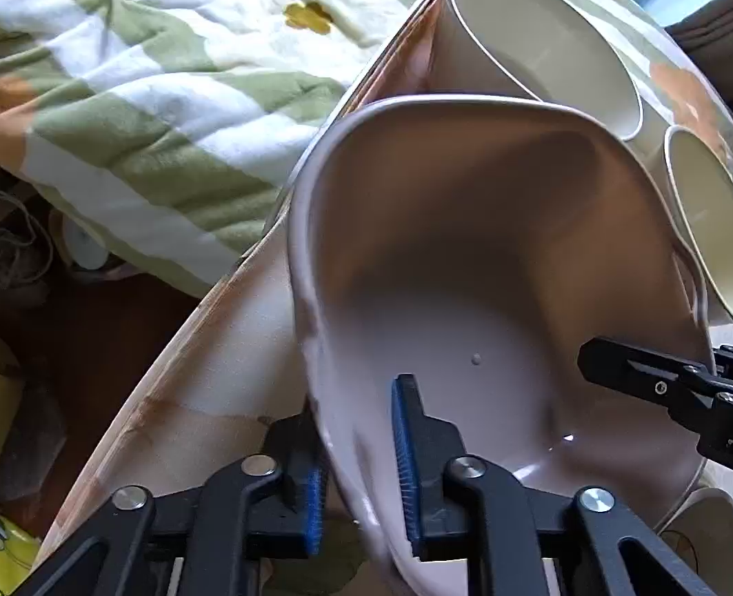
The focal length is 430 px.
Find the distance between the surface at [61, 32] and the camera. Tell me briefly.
Close to 0.276 m.

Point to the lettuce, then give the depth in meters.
No lettuce in view, so I can't say.

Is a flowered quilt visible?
Yes.

